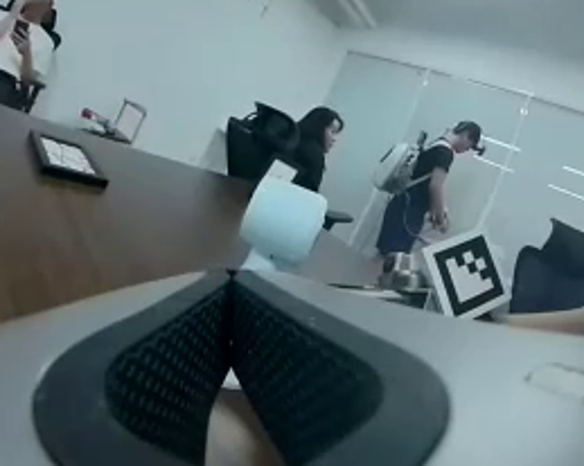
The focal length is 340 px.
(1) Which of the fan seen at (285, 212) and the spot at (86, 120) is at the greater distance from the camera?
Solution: The spot at (86, 120)
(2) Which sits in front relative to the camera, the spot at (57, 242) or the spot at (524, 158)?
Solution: The spot at (57, 242)
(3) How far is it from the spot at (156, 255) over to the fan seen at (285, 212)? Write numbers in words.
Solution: Twenty-three centimetres
